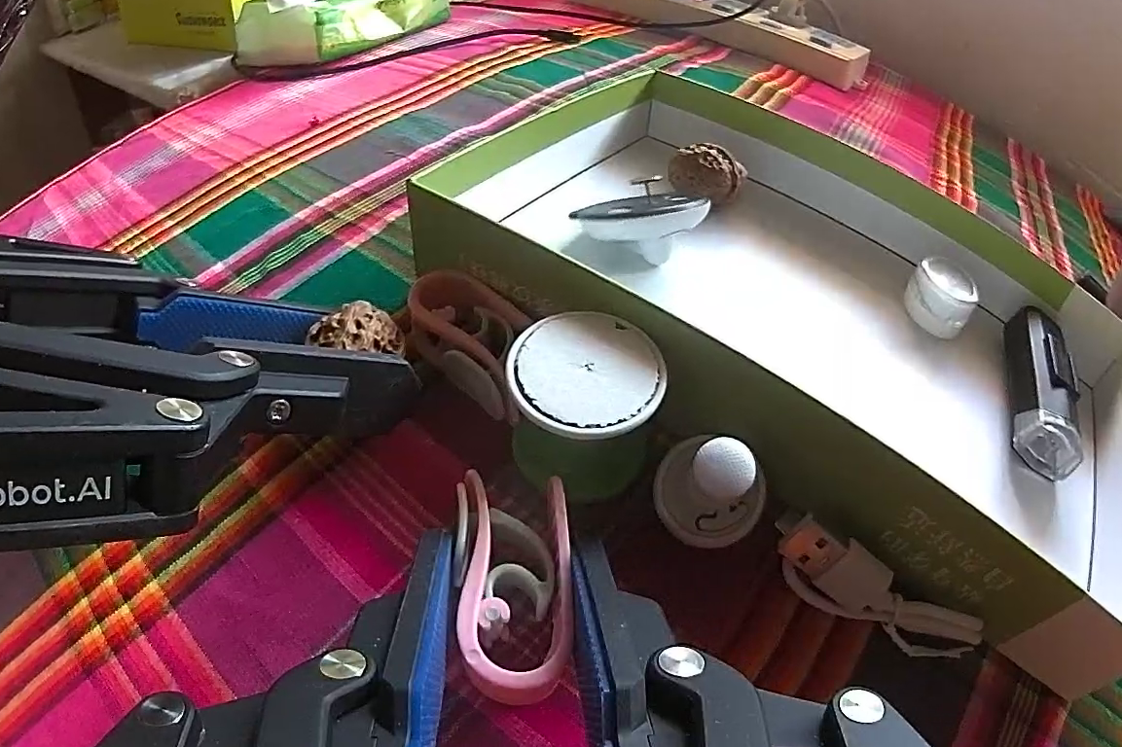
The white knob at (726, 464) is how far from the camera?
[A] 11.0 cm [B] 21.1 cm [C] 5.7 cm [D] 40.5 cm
A

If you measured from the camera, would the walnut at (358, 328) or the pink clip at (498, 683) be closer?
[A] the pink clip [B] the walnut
A

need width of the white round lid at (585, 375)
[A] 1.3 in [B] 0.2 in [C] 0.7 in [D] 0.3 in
A

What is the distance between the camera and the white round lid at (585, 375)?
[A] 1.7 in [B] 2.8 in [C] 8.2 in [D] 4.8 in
D

